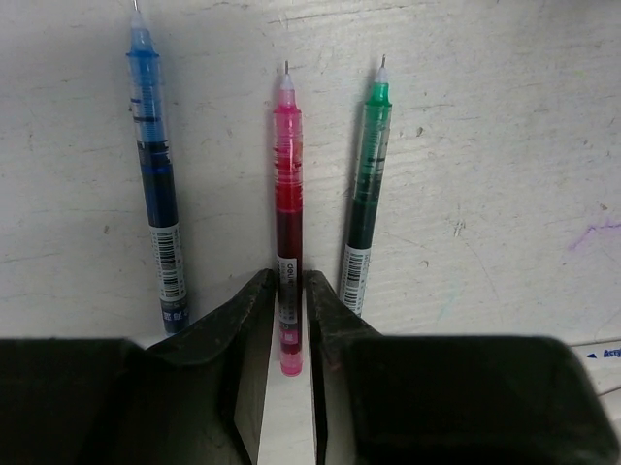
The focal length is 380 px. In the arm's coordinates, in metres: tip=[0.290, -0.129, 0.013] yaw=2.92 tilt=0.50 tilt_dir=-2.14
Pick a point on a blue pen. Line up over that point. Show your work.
Blue pen: pixel (146, 75)
Spot straight below the gripper: (289, 278)
Gap right in the picture ≈ -0.040 m
Gap up in the picture ≈ 0.074 m
Picture right, in the arm's axes = (cos(yaw), sin(yaw)) = (cos(2.92), sin(2.92)) = (-0.976, 0.220)
Picture up, in the arm's axes = (-sin(yaw), cos(yaw)) = (-0.220, -0.976)
Move = gap right × picture right + gap up × picture up = -0.040 × (-0.976, 0.220) + 0.074 × (-0.220, -0.976) = (0.023, -0.081) m
Goal = tip + move = (0.290, -0.129) + (0.023, -0.081) = (0.313, -0.210) m
Length of the move = √(0.023² + (-0.081)²) = 0.084 m
Already lined up (within 0.02 m)? 0.084 ≥ 0.02, so no
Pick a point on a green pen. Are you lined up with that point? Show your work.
Green pen: pixel (375, 118)
Spot straight below the gripper: (289, 278)
Gap right in the picture ≈ 0.028 m
Gap up in the picture ≈ 0.061 m
Picture right, in the arm's axes = (cos(yaw), sin(yaw)) = (cos(2.92), sin(2.92)) = (-0.976, 0.220)
Picture up, in the arm's axes = (-sin(yaw), cos(yaw)) = (-0.220, -0.976)
Move = gap right × picture right + gap up × picture up = 0.028 × (-0.976, 0.220) + 0.061 × (-0.220, -0.976) = (-0.041, -0.053) m
Goal = tip + move = (0.290, -0.129) + (-0.041, -0.053) = (0.249, -0.182) m
Length of the move = √((-0.041)² + (-0.053)²) = 0.067 m
Lined up (within 0.02 m)? 0.067 ≥ 0.02, so no
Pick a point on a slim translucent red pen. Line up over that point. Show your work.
Slim translucent red pen: pixel (287, 115)
Spot straight below the gripper: (289, 278)
Gap right in the picture ≈ -0.001 m
Gap up in the picture ≈ 0.061 m
Picture right, in the arm's axes = (cos(yaw), sin(yaw)) = (cos(2.92), sin(2.92)) = (-0.976, 0.220)
Picture up, in the arm's axes = (-sin(yaw), cos(yaw)) = (-0.220, -0.976)
Move = gap right × picture right + gap up × picture up = -0.001 × (-0.976, 0.220) + 0.061 × (-0.220, -0.976) = (-0.012, -0.060) m
Goal = tip + move = (0.290, -0.129) + (-0.012, -0.060) = (0.278, -0.189) m
Length of the move = √((-0.012)² + (-0.060)²) = 0.061 m
Already lined up (within 0.02 m)? 0.061 ≥ 0.02, so no
